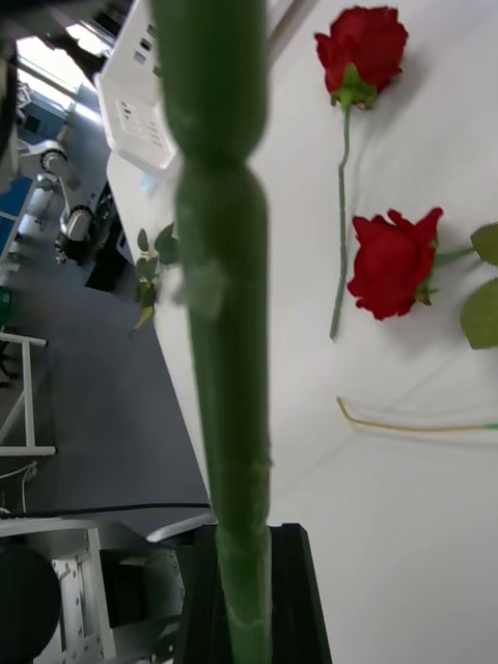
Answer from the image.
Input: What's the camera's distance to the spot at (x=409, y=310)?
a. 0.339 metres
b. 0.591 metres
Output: a
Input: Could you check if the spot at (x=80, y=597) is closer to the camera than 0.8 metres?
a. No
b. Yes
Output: b
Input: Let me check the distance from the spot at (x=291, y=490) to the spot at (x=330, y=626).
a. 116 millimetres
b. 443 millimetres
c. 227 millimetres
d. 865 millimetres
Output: a
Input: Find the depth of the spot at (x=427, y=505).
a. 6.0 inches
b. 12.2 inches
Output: b
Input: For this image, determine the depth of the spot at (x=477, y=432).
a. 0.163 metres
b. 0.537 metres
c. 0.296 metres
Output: c
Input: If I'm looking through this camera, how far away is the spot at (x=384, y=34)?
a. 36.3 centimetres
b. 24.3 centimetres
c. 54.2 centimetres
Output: a
